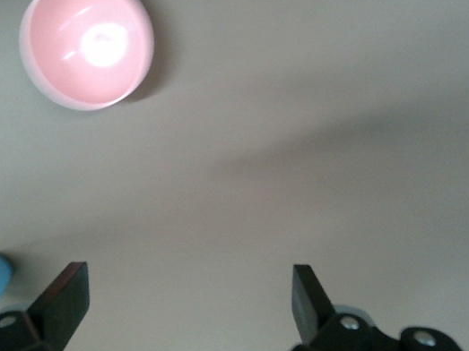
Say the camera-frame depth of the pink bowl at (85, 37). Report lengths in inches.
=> 15.8
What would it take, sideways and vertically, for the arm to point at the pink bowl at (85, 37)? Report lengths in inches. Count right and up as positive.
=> (-5.5, +6.2)
